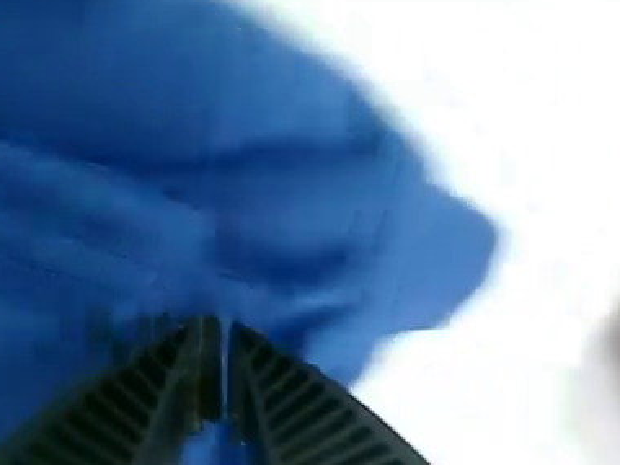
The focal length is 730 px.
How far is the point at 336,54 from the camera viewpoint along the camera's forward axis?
146mm

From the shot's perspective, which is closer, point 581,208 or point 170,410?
point 170,410

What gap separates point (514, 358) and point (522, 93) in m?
0.056

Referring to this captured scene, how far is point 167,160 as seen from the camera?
132 millimetres

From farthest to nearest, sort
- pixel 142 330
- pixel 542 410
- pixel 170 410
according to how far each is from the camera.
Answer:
pixel 542 410, pixel 142 330, pixel 170 410

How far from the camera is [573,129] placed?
0.512 feet

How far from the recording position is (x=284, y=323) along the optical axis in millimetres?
141

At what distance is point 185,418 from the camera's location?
4.56 inches

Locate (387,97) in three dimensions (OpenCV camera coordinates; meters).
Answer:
(0.015, -0.027, 0.149)

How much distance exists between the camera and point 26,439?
0.094 meters

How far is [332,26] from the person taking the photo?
14.5 centimetres

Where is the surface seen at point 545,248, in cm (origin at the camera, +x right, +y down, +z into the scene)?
(4.9, 0.3, 15.9)

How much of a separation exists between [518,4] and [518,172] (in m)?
0.033

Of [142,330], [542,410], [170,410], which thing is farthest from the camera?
[542,410]

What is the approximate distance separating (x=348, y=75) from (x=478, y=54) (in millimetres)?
27

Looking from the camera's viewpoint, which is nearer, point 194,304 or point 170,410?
point 170,410

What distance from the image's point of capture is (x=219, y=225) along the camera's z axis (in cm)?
13.4

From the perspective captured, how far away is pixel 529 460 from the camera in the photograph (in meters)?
0.165

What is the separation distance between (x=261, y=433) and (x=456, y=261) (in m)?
0.067

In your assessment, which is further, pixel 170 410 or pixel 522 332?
pixel 522 332

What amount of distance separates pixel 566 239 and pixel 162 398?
0.313ft

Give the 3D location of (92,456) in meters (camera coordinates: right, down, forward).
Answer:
(-0.028, 0.029, 0.092)

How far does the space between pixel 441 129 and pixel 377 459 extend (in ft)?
0.254
